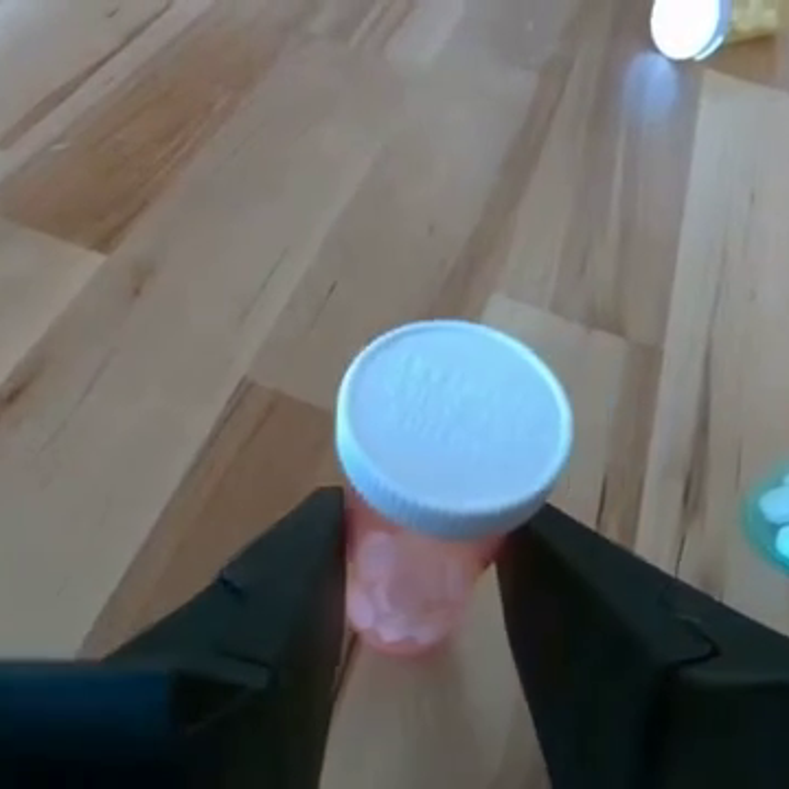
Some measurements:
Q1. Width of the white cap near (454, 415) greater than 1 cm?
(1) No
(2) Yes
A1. (2) Yes

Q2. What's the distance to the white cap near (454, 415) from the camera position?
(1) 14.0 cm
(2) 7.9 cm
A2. (2) 7.9 cm

